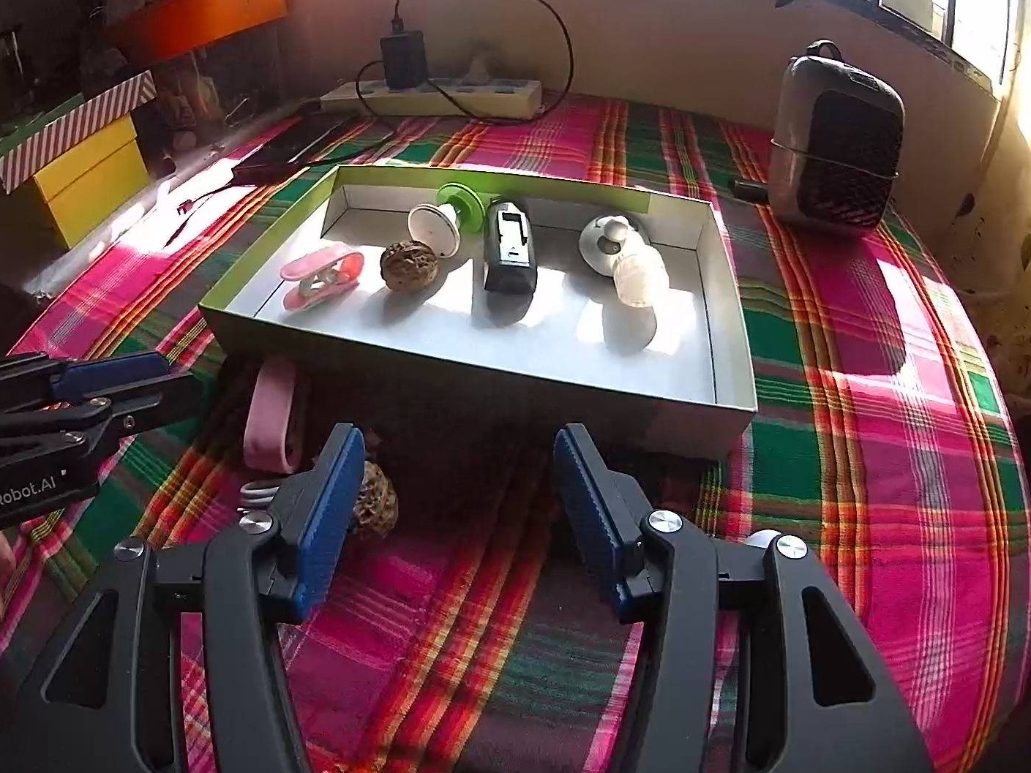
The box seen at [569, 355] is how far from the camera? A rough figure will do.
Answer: 20 cm
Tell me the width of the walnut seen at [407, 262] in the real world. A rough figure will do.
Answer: 3 cm
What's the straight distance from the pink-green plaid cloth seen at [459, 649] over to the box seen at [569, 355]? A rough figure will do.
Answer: 13 cm
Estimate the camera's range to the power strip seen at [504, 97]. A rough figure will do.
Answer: 42 cm
